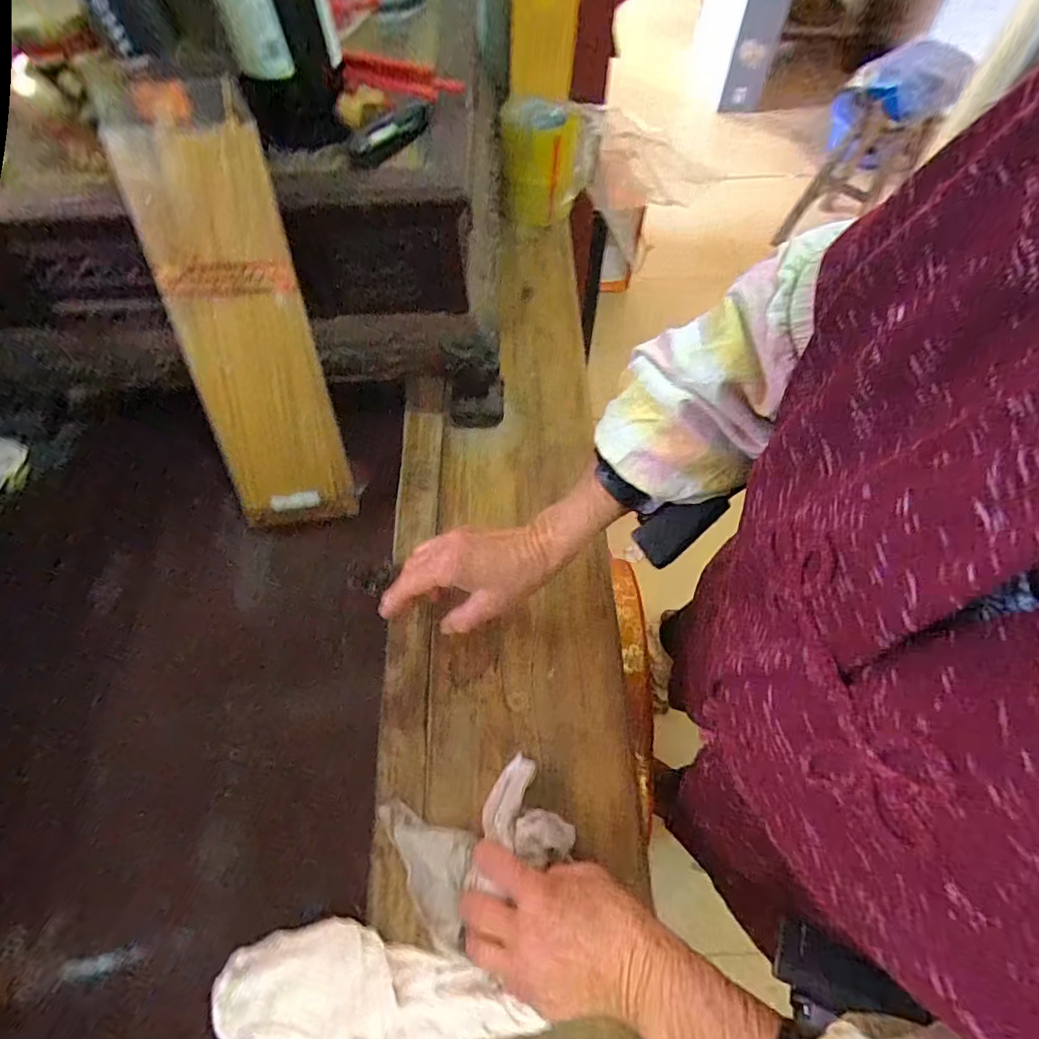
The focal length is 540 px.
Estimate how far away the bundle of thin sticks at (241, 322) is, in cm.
44.6
